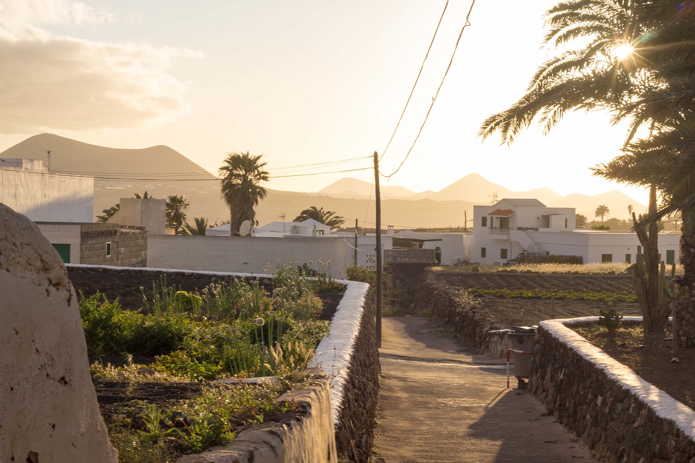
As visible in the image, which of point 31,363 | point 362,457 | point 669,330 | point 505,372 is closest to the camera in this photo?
point 31,363

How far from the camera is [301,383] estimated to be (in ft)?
17.5

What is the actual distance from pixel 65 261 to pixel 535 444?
63.8 feet

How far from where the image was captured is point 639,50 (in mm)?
10859

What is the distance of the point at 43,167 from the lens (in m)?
43.5

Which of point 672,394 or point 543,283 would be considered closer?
point 672,394

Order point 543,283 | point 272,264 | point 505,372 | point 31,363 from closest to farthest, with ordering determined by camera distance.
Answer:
point 31,363
point 505,372
point 272,264
point 543,283

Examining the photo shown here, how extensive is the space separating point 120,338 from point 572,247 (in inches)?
2009

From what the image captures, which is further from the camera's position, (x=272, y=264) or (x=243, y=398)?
(x=272, y=264)

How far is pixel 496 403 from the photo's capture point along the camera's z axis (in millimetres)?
11930

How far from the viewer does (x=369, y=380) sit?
1056 centimetres

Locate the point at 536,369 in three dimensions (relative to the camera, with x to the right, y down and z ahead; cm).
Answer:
(358, 262, 1255)

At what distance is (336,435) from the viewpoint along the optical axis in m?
6.12

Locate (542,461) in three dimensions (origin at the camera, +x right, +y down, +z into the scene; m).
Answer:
(2.45, 2.89, 8.31)

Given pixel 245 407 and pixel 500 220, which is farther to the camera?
pixel 500 220

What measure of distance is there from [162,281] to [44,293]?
12.2 meters

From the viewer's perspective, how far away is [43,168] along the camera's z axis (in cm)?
4347

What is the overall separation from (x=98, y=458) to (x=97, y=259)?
23.3m

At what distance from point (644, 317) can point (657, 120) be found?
12.2 ft

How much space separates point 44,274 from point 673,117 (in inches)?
436

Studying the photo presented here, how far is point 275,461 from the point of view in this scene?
149 inches

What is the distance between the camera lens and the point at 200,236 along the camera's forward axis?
87.9ft

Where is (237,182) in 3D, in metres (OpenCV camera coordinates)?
(-6.87, -3.09, 41.34)
